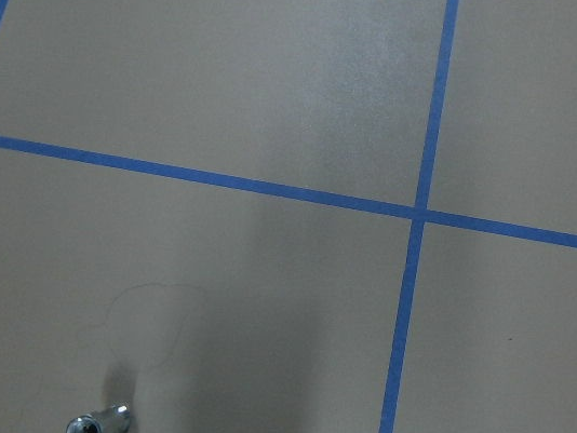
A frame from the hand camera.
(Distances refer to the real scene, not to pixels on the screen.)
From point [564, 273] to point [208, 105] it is 32 cm.
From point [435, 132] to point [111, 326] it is 31 cm.
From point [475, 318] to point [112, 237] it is 30 cm.
